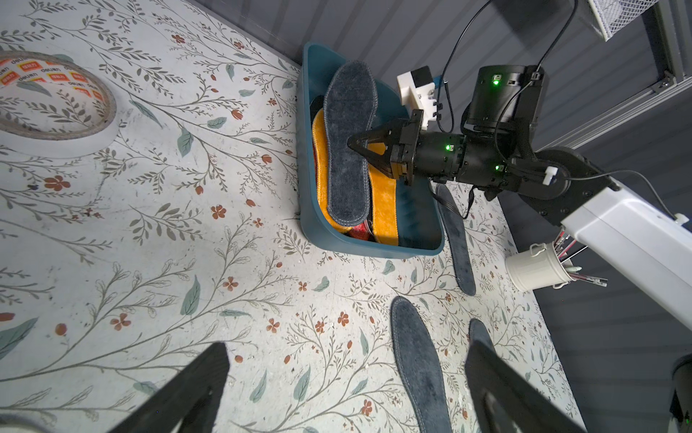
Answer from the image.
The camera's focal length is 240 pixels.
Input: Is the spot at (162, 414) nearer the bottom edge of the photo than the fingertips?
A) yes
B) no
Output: A) yes
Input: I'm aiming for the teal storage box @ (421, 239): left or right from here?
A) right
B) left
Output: A) right
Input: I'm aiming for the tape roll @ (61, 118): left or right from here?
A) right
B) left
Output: B) left
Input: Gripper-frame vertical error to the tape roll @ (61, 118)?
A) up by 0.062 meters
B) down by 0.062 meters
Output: A) up by 0.062 meters
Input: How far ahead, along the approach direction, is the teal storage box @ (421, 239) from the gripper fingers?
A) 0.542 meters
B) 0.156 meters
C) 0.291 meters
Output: C) 0.291 meters
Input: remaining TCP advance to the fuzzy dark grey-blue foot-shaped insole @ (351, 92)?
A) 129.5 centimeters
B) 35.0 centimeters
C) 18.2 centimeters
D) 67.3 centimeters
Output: B) 35.0 centimeters
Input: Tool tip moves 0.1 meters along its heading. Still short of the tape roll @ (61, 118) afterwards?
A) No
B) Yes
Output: B) Yes
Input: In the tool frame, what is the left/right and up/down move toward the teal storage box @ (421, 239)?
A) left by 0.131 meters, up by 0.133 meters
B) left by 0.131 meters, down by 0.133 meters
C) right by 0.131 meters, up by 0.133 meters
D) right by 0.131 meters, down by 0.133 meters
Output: D) right by 0.131 meters, down by 0.133 meters
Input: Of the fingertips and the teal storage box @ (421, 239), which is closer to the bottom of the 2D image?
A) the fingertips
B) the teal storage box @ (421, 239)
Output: A) the fingertips
